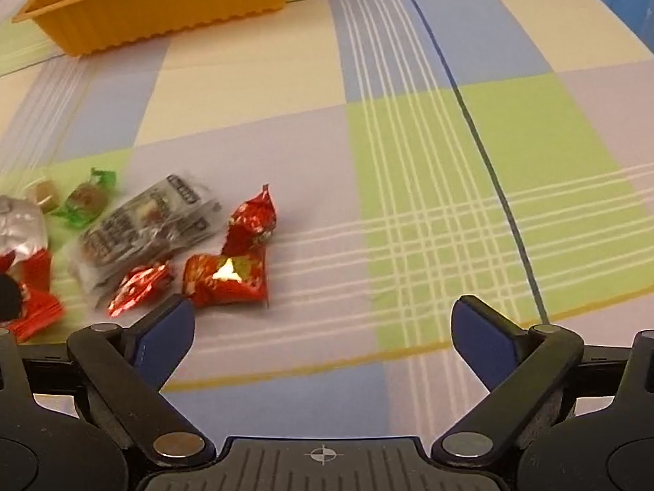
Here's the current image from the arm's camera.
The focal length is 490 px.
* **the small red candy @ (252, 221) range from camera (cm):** 23
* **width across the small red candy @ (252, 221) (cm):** 2
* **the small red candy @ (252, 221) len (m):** 0.03
